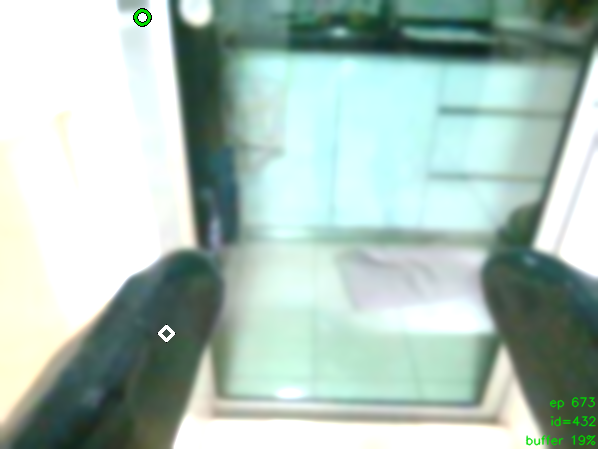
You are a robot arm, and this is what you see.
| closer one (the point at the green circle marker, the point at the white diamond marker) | The point at the white diamond marker. |
